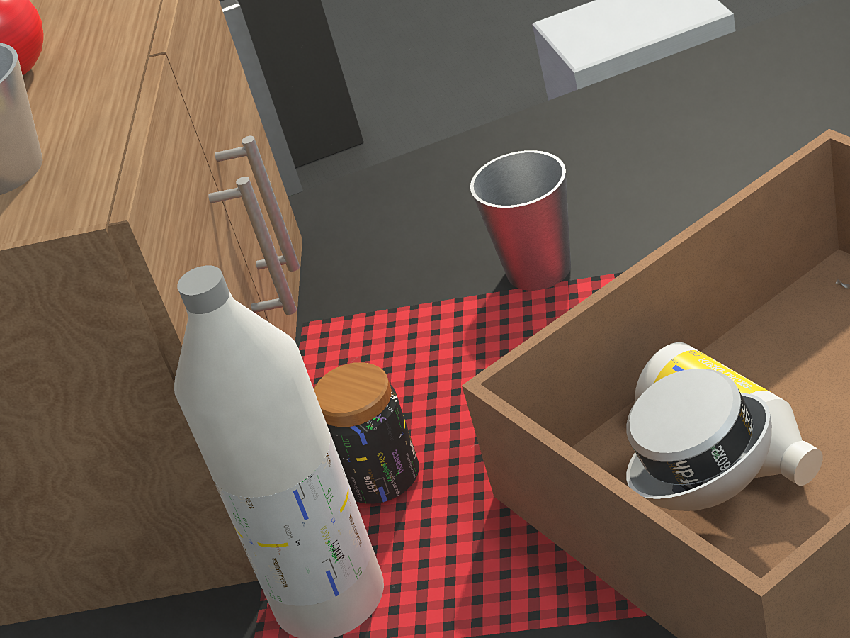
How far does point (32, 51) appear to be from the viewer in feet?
3.809

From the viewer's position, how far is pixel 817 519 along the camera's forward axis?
1118 millimetres

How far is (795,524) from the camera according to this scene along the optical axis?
3.669 feet

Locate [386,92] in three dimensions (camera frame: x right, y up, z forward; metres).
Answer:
(-0.086, 0.504, 3.420)

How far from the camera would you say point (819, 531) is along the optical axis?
958 millimetres

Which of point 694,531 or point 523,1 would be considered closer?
point 694,531

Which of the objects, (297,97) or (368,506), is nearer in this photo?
(368,506)

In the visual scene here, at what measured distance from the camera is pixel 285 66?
122.80 inches

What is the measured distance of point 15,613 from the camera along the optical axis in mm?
1222

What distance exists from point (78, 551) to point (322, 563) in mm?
210

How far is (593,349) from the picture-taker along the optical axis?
1200mm

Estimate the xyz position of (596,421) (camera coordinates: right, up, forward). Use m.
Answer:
(0.139, -0.083, 1.238)

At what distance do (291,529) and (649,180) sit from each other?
0.598m

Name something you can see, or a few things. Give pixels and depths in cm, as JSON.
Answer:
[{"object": "can", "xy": [690, 426], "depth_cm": 106.7}, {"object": "jar", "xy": [368, 432], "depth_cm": 118.4}]

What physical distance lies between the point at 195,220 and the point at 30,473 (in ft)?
0.731

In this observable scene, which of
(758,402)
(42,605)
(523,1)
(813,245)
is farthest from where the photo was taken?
(523,1)

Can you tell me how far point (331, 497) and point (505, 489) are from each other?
16.8 centimetres

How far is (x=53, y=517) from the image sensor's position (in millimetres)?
1155
